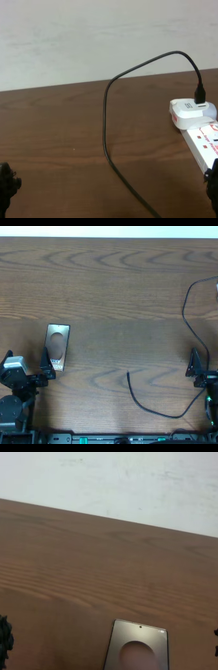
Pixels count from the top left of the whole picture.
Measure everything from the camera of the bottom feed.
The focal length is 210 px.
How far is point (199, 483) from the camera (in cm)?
54.7
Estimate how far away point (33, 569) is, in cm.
36.7
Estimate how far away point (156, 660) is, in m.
0.261
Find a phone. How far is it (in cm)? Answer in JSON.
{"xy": [135, 643], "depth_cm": 27.6}
